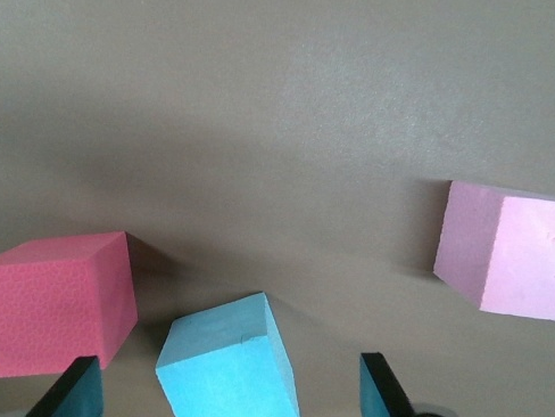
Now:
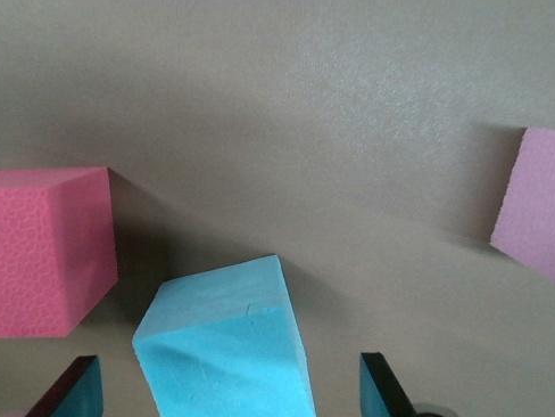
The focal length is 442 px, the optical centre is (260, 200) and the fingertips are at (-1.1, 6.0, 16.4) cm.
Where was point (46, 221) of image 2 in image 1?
[87, 283]
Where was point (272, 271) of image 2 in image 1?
[260, 307]
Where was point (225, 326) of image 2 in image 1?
[226, 353]
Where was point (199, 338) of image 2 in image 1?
[206, 364]
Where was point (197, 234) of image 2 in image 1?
[199, 279]
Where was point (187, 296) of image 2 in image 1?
[194, 331]
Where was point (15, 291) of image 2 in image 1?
[65, 337]
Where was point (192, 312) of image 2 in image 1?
[200, 344]
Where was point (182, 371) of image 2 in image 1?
[194, 391]
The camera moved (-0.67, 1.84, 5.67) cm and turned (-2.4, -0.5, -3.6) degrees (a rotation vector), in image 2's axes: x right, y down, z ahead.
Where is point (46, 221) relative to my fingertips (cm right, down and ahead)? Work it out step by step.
Match in image 1: (87, 283)
Lens distortion: small
Without the rotation = (87, 283) rotated by (2.4, 0.5, 3.6) degrees = (88, 253)
Shift in x = 88 - 46 = 42 px
Pixels from centre = 88 - 260 = -172 px
Depth = (focal length × move right - pixels from centre × move ahead) / shift = (442 × (-0.67) - (-172) × 5.67) / 42 = (-296.14 - (-975.24)) / 42 = 679.1 / 42 = 16.2 cm
Right of the camera = (x - centre x) × depth / focal length = (46 - 260) × 16.2 / 442 = -7.8 cm
Down from the camera = (y - centre y) × depth / focal length = (221 - 200) × 16.2 / 442 = 0.8 cm
Offset = (right, down, depth) - fingertips = (-7.8, 0.8, 16.2) - (-1.1, 6.0, 16.4) = (-6.7, -5.2, -0.2) cm
Between the fingers? no
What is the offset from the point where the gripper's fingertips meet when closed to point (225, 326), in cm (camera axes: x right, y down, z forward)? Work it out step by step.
Match in image 1: (226, 353)
Lens distortion: small
Without the rotation = (226, 353) rotated by (2.4, 0.5, 3.6) degrees = (221, 330)
Shift in x = 221 - 225 = -4 px, too small to triangulate
Depth ≈ 16.4 cm
Right of the camera = (x - centre x) × depth / focal length = (225 - 260) × 16.4 / 442 = -1.3 cm
Down from the camera = (y - centre y) × depth / focal length = (326 - 200) × 16.4 / 442 = 4.7 cm
Offset = (right, down, depth) - fingertips = (-1.3, 4.7, 16.4) - (-1.1, 6.0, 16.4) = (-0.2, -1.3, 0.0) cm
Between the fingers? maybe
